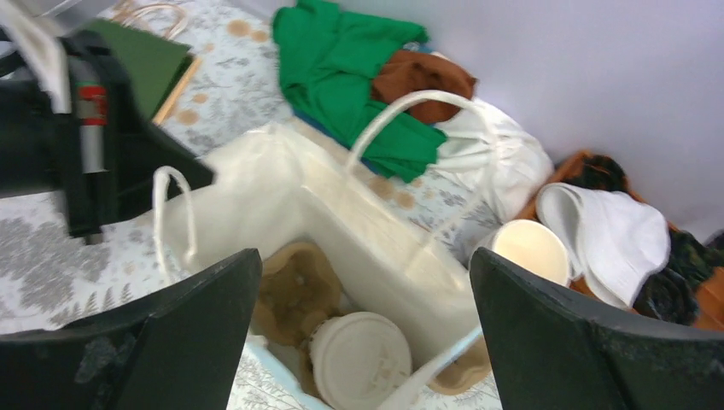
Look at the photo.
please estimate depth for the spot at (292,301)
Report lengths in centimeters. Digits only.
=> 45.3
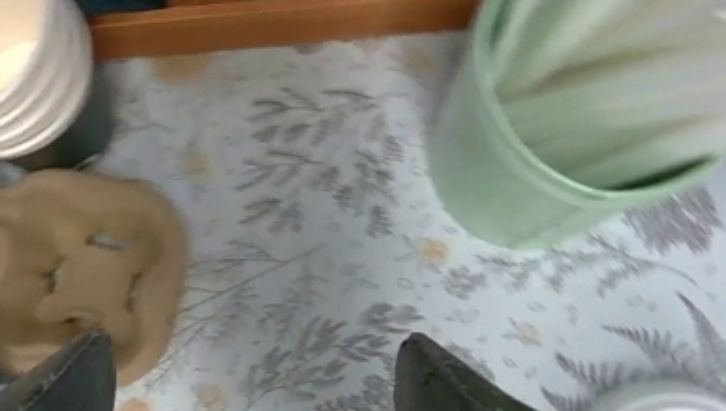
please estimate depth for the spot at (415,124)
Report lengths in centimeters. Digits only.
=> 46.7
